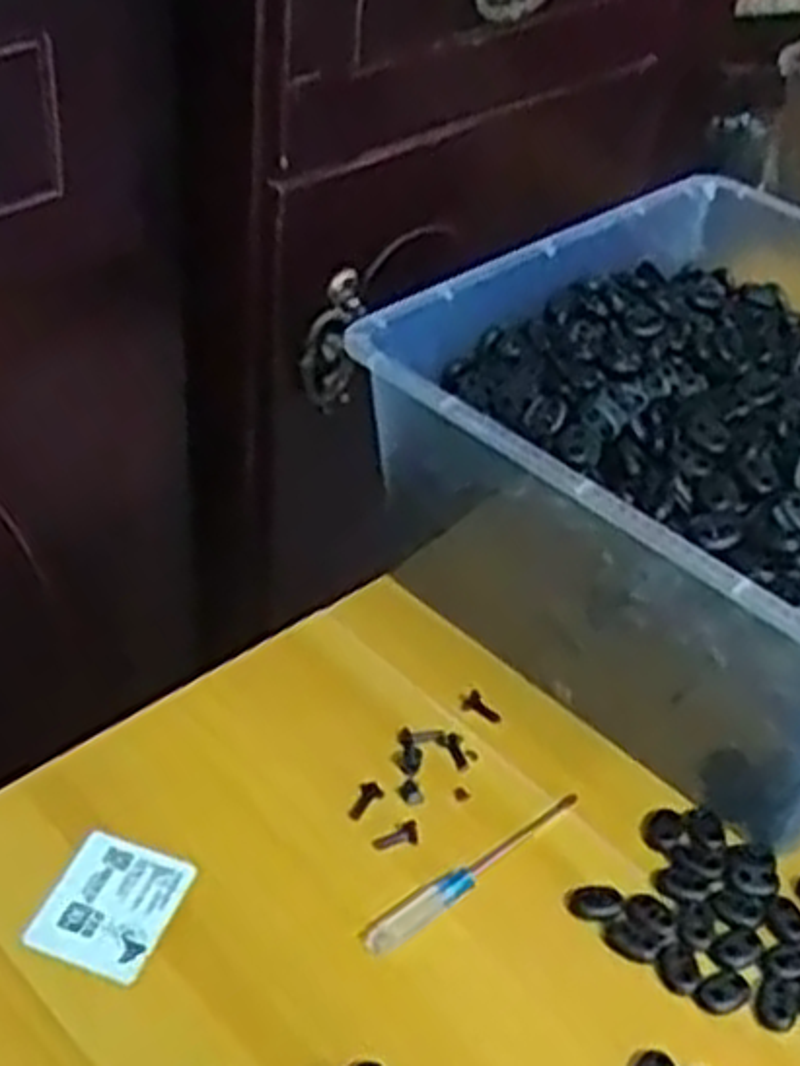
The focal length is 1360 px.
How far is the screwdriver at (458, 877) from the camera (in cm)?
56.2
